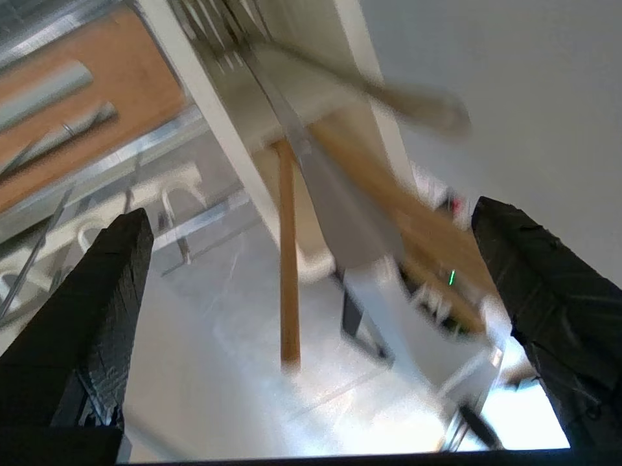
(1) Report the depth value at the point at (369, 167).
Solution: Roughly 0.229 m.
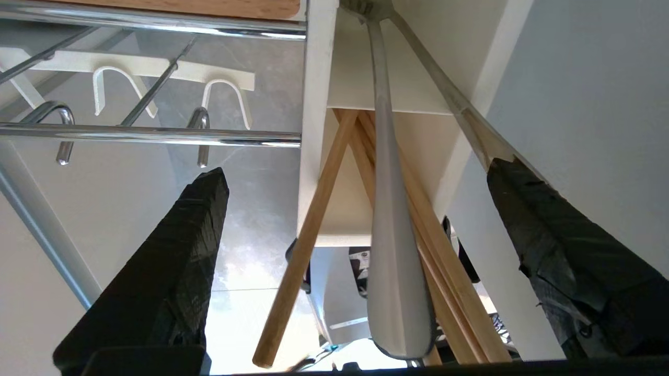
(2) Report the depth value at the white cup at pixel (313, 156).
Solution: Roughly 0.155 m.
